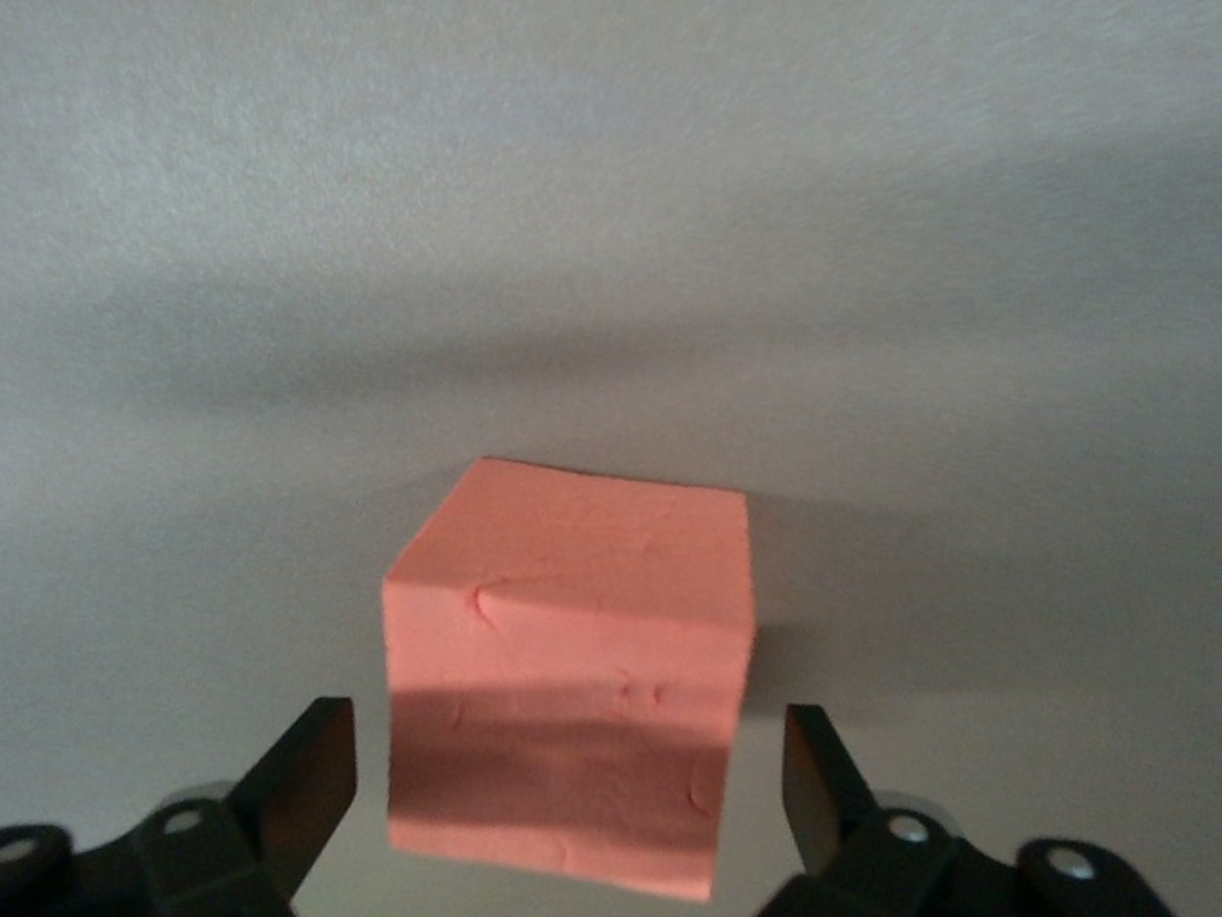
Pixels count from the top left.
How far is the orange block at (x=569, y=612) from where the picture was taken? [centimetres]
11.4 centimetres
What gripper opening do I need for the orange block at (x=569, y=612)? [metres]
0.058 metres
